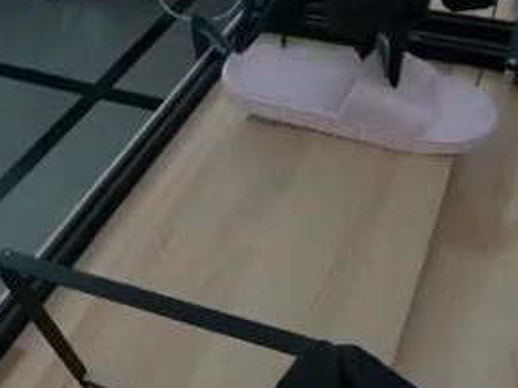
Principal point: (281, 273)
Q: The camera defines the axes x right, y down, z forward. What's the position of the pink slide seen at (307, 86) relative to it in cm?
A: 2.5, -17.0, 56.1
